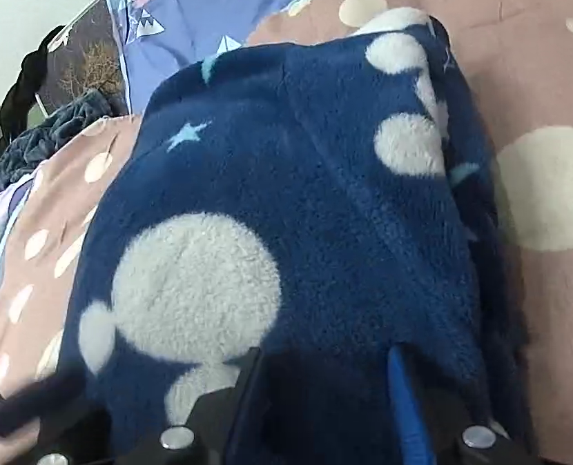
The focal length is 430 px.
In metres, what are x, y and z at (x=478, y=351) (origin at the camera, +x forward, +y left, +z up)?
(0.104, -0.052, -0.032)

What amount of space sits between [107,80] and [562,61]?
128.3 centimetres

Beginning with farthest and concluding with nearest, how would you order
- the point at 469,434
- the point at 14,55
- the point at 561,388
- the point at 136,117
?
the point at 14,55, the point at 136,117, the point at 561,388, the point at 469,434

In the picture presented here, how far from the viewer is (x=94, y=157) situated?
2.679 feet

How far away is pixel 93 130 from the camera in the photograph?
88.3 cm

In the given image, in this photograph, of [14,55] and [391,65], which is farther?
[14,55]

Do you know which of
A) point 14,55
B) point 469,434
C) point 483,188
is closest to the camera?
point 469,434

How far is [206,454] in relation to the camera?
0.243ft

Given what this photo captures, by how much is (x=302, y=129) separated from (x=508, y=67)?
157 mm

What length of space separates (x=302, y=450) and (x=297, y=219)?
7.2cm

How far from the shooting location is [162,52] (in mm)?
1037

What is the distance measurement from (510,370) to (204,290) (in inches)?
3.90

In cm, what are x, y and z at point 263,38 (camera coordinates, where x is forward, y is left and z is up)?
(67.2, 4.5, 33.1)

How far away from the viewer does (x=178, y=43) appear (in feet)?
3.401

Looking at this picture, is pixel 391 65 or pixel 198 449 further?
pixel 391 65

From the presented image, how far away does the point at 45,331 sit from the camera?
15.45 inches

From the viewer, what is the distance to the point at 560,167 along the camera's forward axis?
153 mm

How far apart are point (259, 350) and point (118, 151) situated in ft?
2.533

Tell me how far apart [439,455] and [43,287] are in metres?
0.553

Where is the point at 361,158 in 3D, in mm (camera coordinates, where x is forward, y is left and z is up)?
(140, -25, 25)

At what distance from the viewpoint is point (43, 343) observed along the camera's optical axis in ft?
1.231

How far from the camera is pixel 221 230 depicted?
144 millimetres

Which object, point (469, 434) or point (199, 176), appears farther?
point (199, 176)
